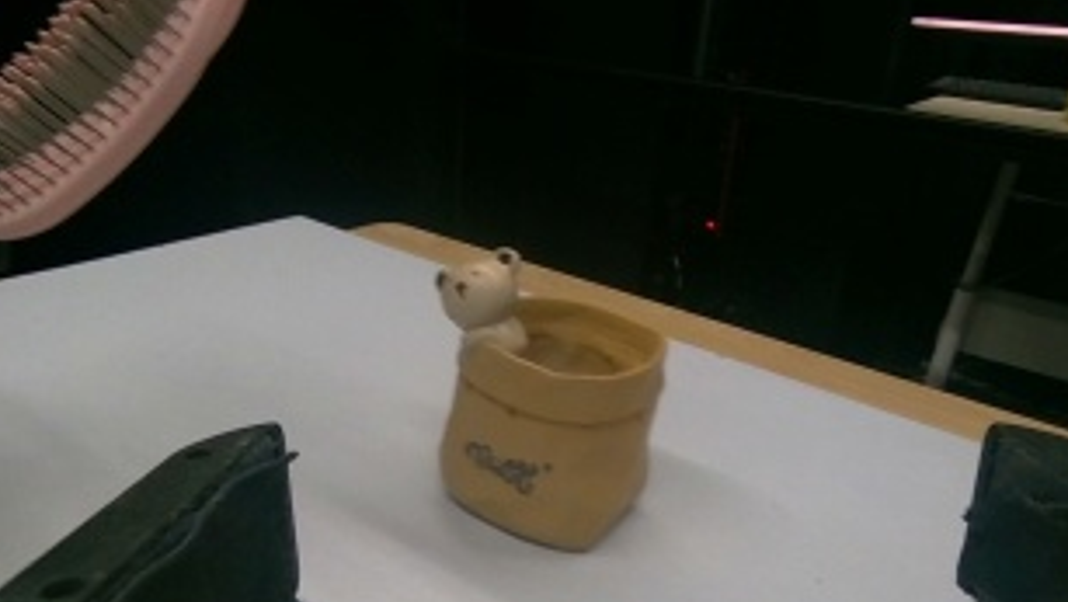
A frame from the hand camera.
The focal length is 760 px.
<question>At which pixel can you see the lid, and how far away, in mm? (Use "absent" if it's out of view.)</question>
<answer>absent</answer>
<question>What's the grasp width for the pot? Give it in mm. A rough figure will do. (Use "absent" if it's out of view.)</question>
<answer>76 millimeters</answer>
